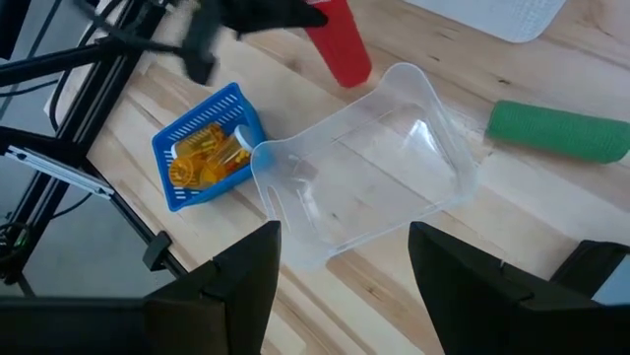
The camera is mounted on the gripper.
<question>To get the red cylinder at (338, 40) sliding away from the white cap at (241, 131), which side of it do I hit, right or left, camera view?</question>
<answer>Left</answer>
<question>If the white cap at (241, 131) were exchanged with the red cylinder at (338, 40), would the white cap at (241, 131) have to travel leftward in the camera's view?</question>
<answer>No</answer>
